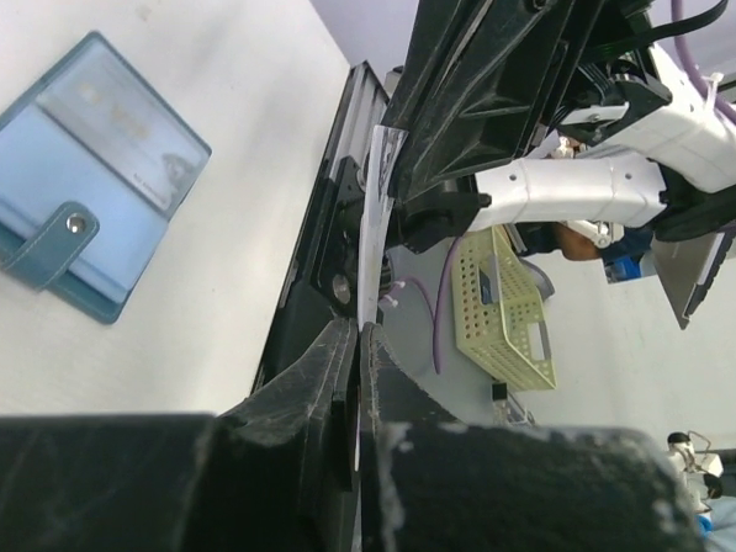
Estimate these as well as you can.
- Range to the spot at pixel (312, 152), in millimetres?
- Around 511 millimetres.
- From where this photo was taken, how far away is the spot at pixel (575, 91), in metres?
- About 0.277 metres from the camera.
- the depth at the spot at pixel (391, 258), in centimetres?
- I'd estimate 61.0 centimetres.
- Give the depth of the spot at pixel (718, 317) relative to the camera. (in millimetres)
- Its depth is about 2003 millimetres.
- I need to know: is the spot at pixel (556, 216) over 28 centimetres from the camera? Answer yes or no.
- Yes.
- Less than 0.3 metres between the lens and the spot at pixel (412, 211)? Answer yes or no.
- No.
